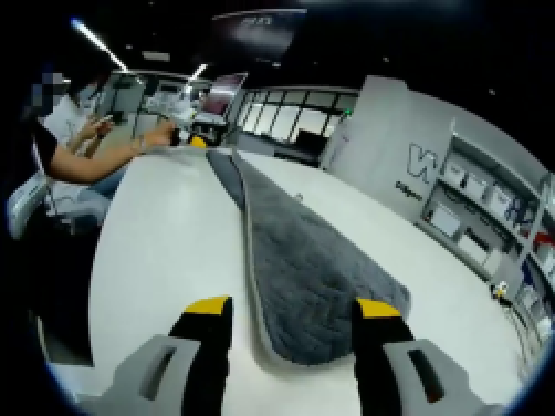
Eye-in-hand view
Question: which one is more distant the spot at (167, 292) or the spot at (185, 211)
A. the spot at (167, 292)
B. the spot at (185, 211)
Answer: B.

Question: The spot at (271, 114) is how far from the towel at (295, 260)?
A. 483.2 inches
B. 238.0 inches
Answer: B.

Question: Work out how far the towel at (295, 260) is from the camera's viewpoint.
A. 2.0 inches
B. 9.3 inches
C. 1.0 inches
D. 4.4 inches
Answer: B.

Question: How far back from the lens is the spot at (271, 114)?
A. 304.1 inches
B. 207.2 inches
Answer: B.

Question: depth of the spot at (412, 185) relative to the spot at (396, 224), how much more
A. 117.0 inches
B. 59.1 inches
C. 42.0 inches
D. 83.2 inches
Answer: B.

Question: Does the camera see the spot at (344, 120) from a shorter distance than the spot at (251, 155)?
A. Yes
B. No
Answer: B.

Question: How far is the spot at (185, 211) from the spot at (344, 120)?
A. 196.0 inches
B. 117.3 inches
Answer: B.

